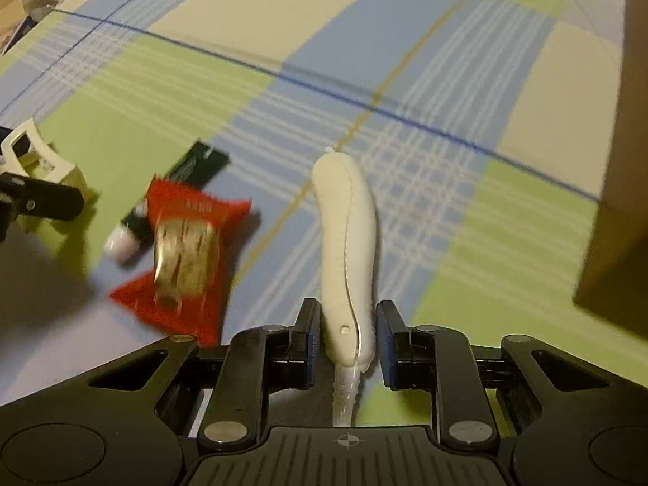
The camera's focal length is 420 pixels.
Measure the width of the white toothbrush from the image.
Roughly 1.9 centimetres.
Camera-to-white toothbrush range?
Roughly 18.9 centimetres.
